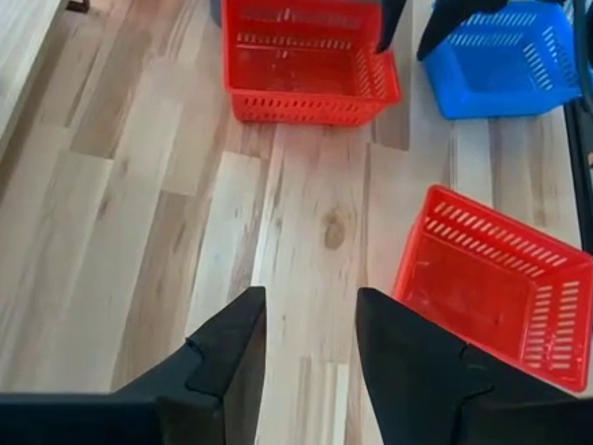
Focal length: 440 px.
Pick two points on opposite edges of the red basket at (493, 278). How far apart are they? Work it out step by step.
Real size: about 15.5 cm
Edge pixels: (407, 244), (592, 329)
Size in the image = sqrt((592 - 407)^2 + (329 - 244)^2) = 204 px
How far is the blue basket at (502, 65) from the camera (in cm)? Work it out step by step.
Real size: about 15.0 cm
Edge pixels: (427, 71), (573, 51)
Size in the image = sqrt((573 - 427)^2 + (71 - 51)^2) = 147 px
Depth = focal length * real size / size in the image = 440 * 15.0 / 147 = 44.9 cm
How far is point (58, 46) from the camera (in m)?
0.40
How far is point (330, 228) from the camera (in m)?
0.39
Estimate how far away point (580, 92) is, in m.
0.43
